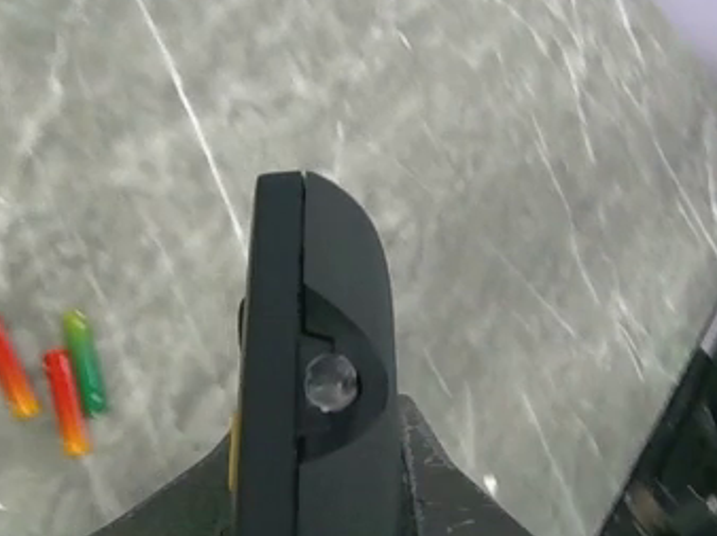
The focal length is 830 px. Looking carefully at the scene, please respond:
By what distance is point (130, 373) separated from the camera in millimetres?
352

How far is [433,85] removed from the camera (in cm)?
50.7

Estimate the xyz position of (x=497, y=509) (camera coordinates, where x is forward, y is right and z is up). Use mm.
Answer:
(90, 15, -27)

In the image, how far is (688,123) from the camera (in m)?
0.642

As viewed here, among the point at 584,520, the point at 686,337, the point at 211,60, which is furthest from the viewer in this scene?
the point at 686,337

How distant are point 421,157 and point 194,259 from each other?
15.9 centimetres

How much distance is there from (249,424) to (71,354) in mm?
292

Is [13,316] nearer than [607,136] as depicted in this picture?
Yes

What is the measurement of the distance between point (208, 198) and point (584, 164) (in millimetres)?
275

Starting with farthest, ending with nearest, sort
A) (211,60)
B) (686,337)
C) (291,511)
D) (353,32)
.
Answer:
1. (686,337)
2. (353,32)
3. (211,60)
4. (291,511)

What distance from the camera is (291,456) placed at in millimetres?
69

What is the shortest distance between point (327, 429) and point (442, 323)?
0.383 metres

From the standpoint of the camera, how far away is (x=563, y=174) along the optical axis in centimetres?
54.2

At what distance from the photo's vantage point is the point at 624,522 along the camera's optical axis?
1.533 feet

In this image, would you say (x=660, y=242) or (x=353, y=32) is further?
(x=660, y=242)

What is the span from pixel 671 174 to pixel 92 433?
0.455 metres

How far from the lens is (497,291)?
47.8 centimetres

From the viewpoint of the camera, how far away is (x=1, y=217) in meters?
0.347

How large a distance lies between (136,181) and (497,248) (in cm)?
21.2

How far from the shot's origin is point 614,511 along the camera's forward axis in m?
0.470

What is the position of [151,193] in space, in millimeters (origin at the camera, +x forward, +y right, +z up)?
(386, -95, 34)

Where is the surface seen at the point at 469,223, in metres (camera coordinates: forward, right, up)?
(0.484, 0.065, 0.026)
